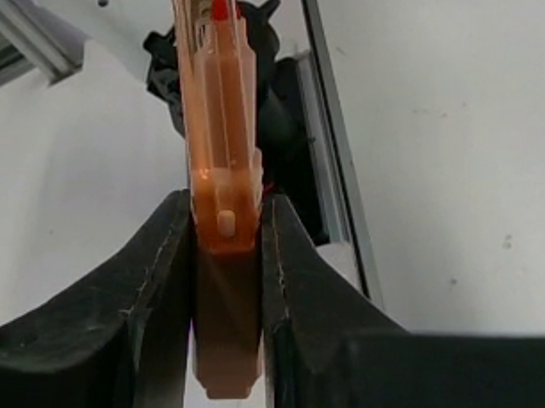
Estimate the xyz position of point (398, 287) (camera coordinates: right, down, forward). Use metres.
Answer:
(0.078, 0.051, 0.448)

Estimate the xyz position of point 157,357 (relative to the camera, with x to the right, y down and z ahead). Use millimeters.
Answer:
(-14, 18, 87)

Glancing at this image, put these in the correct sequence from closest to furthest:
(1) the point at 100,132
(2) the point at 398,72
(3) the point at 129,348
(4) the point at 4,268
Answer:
(3) the point at 129,348 < (2) the point at 398,72 < (4) the point at 4,268 < (1) the point at 100,132

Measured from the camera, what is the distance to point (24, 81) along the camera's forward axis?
849mm

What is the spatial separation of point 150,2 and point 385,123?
19.9 cm

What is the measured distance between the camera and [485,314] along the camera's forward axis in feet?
1.35

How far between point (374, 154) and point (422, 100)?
0.182 feet

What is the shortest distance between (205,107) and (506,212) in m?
0.36

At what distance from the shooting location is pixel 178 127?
495mm

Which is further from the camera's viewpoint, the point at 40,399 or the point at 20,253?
the point at 20,253

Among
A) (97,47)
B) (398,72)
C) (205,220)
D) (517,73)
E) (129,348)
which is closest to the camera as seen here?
(129,348)

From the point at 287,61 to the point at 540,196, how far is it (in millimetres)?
264

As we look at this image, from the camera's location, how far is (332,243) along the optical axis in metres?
0.48

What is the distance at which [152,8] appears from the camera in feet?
1.45

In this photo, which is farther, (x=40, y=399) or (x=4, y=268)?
(x=4, y=268)

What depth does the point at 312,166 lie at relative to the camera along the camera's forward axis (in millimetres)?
530

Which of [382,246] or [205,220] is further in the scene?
[382,246]

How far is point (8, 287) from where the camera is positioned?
636 millimetres

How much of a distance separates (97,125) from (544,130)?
44.5cm

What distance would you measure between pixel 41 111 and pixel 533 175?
0.56 metres

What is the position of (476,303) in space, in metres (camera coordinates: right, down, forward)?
(0.118, 0.057, 0.417)

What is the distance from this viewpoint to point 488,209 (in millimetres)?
446

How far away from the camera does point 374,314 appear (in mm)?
84
